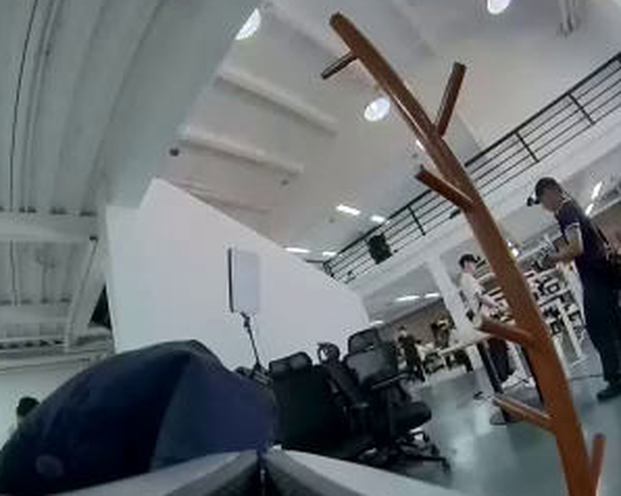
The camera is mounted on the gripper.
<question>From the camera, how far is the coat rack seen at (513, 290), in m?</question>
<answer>0.37</answer>
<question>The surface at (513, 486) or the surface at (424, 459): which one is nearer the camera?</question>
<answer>surface at (513, 486)</answer>
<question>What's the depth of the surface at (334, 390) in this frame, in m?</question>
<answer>2.26</answer>
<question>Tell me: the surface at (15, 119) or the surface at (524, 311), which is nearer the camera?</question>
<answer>surface at (524, 311)</answer>
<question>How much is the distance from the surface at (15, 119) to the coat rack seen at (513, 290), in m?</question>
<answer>2.37</answer>
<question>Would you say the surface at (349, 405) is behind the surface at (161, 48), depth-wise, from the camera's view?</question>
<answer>Yes</answer>
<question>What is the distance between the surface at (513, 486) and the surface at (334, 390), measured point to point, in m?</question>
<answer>1.36</answer>
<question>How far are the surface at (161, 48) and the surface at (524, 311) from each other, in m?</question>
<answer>1.84</answer>
